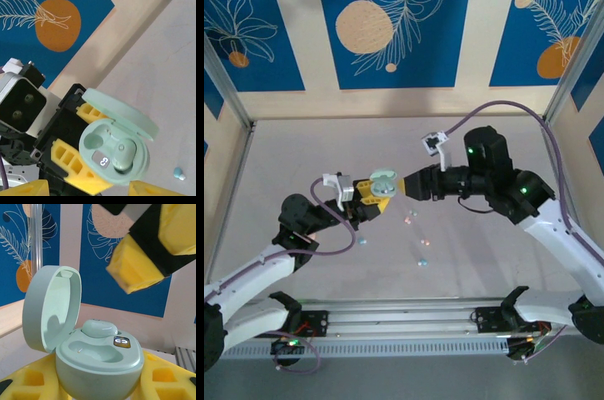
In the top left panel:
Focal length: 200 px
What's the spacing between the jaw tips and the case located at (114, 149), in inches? Around 2.1 in
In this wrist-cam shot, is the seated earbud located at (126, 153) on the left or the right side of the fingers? Right
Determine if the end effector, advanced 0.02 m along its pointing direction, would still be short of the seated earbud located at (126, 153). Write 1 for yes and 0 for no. 1
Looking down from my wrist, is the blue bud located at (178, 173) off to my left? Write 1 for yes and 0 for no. 0
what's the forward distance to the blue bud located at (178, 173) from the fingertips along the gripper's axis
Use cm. Around 24.7 cm
